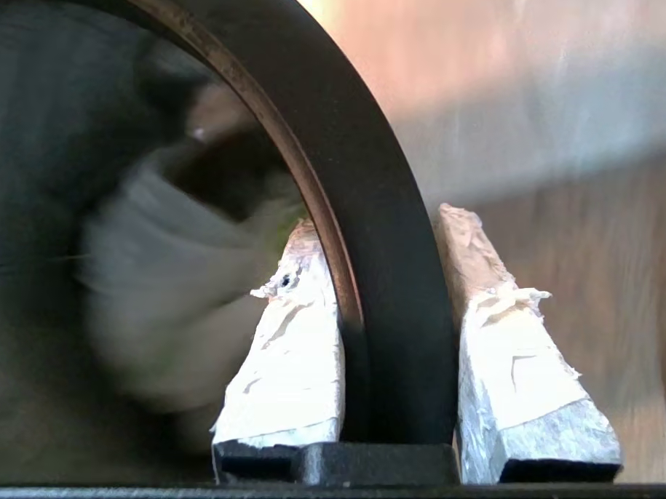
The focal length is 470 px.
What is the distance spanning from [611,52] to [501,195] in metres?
0.330

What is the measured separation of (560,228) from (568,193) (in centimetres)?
5.8

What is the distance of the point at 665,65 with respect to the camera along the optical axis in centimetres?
77.1

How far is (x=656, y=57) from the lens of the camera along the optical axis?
771 millimetres

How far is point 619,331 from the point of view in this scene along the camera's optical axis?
696 millimetres

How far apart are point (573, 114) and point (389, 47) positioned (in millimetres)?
311

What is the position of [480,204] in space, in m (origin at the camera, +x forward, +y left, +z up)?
(0.688, -0.218, 0.067)

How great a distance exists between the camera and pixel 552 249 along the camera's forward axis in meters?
0.696

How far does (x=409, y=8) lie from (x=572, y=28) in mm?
278

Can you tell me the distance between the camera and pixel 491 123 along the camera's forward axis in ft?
2.332

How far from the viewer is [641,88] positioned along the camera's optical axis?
75.8cm

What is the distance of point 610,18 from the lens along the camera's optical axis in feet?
2.521

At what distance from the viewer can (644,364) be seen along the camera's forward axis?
69.7 cm

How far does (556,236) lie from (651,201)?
0.602 feet

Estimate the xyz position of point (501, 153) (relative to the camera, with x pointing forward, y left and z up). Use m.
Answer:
(0.705, -0.255, 0.145)

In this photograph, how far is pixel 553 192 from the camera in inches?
27.88

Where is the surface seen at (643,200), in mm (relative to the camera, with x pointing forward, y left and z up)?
(730, -495, 78)

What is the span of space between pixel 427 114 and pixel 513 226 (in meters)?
0.211
